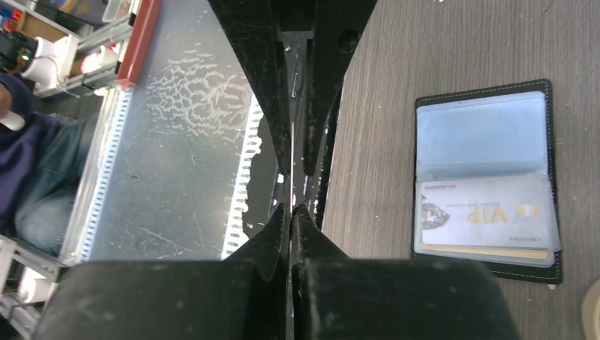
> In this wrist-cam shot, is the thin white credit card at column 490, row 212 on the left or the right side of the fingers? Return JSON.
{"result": "right"}
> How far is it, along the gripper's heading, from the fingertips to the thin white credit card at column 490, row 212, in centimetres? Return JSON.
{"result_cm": 4.7}
